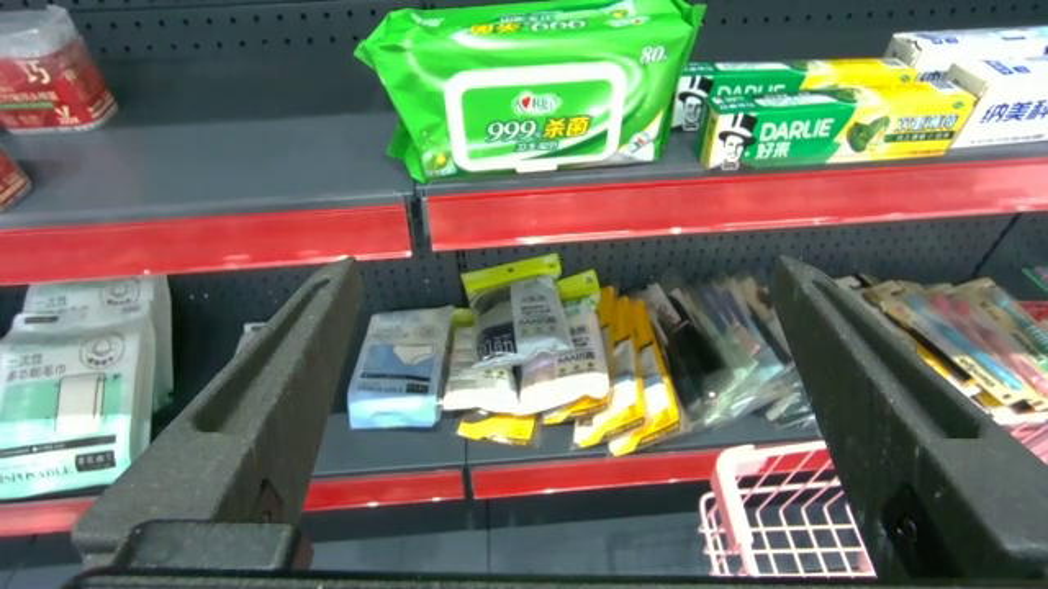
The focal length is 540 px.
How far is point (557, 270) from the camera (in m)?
0.782
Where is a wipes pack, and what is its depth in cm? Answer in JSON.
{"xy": [77, 357], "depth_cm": 64.5}
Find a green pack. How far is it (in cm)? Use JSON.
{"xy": [529, 84], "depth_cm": 32.6}
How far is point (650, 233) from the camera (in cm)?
38.2
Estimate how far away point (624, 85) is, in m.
0.333
